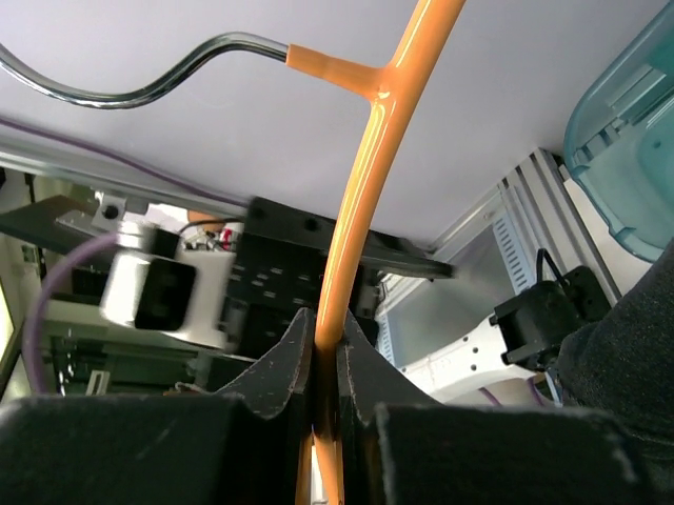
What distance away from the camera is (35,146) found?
22.47 inches

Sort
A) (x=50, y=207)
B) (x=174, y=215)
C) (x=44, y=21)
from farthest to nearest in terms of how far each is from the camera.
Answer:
(x=174, y=215), (x=50, y=207), (x=44, y=21)

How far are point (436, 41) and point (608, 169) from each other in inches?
20.77

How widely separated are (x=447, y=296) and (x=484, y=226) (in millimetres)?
146

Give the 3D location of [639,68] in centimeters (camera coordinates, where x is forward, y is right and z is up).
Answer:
(45.8, 34.0, 21.0)

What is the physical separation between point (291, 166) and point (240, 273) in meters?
0.421

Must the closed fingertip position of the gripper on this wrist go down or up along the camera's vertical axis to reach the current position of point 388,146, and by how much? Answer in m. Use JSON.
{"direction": "up", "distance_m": 0.042}

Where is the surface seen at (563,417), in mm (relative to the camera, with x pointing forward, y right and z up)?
(33, 18, -13)

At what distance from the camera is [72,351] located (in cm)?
478.9

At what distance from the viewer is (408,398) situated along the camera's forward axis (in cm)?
7.2

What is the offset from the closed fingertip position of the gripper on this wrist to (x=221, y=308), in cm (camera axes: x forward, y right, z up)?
(9.6, -6.5, -1.1)

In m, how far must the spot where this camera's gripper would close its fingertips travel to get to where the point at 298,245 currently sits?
0.096

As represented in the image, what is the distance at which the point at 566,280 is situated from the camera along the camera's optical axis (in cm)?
53.0

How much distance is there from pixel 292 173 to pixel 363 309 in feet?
1.373

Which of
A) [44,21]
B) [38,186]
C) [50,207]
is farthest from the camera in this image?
[38,186]

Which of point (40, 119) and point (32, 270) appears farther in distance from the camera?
point (32, 270)

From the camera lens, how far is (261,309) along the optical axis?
0.243 metres

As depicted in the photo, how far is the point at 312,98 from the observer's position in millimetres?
535

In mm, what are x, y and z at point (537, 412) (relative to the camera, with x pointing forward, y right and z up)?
(33, 16, -13)

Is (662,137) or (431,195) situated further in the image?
(431,195)

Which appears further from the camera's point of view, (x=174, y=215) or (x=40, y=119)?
(x=174, y=215)

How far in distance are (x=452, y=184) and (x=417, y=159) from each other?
0.092 metres

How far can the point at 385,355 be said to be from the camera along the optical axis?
2.983 feet

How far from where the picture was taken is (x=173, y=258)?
0.247 meters

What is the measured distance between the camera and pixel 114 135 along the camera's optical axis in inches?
22.38

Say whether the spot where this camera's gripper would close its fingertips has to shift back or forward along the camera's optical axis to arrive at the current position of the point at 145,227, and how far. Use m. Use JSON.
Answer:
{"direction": "forward", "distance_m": 0.090}

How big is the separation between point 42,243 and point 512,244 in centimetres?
66.6
